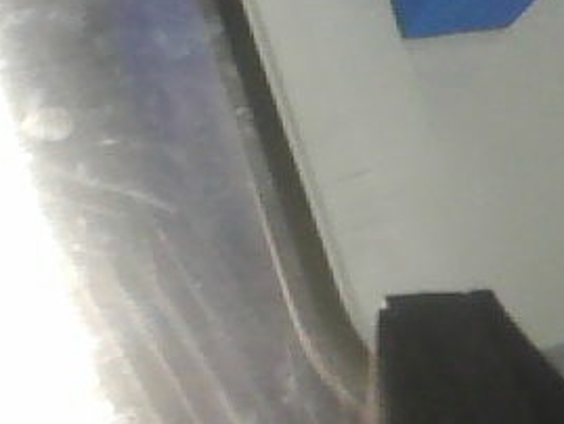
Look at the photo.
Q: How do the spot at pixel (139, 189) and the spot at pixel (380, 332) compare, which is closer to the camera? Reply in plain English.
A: Measured from the camera, the closer of the spot at pixel (139, 189) and the spot at pixel (380, 332) is the spot at pixel (380, 332).
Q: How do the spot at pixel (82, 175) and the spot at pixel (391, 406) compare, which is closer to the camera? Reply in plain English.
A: Measured from the camera, the closer of the spot at pixel (82, 175) and the spot at pixel (391, 406) is the spot at pixel (391, 406).
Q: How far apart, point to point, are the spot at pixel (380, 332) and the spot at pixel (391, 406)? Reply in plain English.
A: The distance of the spot at pixel (380, 332) from the spot at pixel (391, 406) is about 7mm.
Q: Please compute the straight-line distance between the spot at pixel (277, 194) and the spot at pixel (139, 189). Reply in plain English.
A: distance from the spot at pixel (277, 194) to the spot at pixel (139, 189) is roughly 40mm
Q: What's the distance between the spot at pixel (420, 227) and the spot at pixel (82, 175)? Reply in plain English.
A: Between the spot at pixel (420, 227) and the spot at pixel (82, 175), the distance is 97mm.
